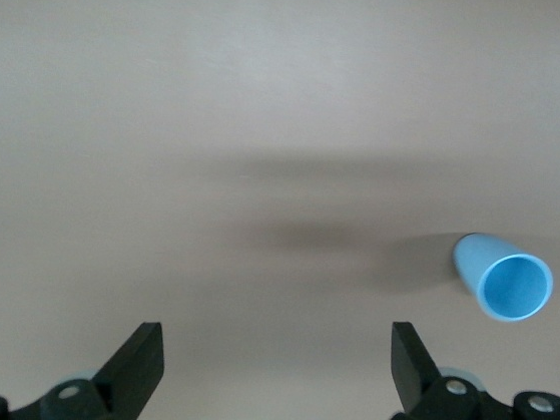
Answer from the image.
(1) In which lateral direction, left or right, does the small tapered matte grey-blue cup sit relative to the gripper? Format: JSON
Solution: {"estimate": "right"}
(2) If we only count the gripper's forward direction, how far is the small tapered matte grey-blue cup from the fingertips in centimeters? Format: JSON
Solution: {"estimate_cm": 28.9}
